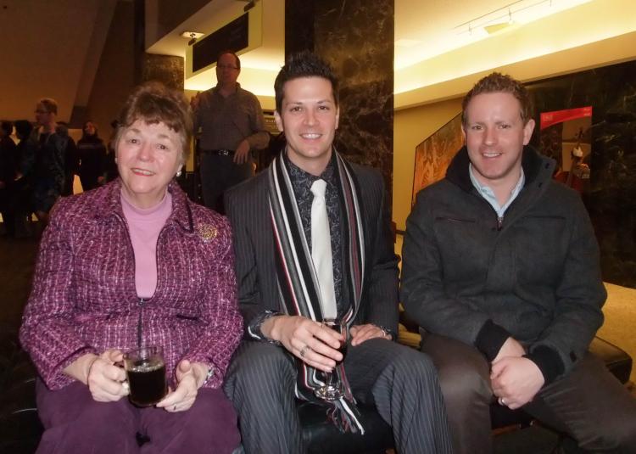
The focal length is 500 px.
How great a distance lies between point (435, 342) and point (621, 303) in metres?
3.74

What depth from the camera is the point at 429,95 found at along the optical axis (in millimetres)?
8398

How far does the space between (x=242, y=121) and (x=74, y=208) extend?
3.26 metres

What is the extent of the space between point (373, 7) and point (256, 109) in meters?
1.57

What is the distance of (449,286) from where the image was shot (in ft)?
6.79

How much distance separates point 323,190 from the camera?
2049 millimetres

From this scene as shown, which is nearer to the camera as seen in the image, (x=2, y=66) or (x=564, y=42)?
(x=564, y=42)

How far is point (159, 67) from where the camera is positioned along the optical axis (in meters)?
8.71

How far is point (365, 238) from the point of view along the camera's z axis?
2.07m

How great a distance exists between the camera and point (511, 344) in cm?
177

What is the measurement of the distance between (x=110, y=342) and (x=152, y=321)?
0.47 ft

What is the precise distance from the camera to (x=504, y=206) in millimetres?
2053

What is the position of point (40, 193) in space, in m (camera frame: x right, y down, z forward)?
(-3.37, -0.40, 6.06)

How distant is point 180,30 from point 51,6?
6.87m

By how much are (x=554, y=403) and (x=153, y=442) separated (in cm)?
136

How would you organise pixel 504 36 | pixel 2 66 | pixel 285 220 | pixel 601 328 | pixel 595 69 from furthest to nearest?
pixel 2 66 > pixel 504 36 > pixel 595 69 > pixel 601 328 > pixel 285 220

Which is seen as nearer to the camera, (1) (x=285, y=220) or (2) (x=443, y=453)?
(2) (x=443, y=453)

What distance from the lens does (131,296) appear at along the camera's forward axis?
1650mm

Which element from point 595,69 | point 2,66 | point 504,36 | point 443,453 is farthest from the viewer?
point 2,66

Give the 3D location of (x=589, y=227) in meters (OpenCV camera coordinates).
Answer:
(1.09, 0.00, 2.01)

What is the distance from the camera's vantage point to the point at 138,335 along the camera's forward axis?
1.65 metres

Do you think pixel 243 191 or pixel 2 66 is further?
pixel 2 66

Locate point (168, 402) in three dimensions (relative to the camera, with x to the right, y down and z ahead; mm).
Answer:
(-422, 495, 1408)
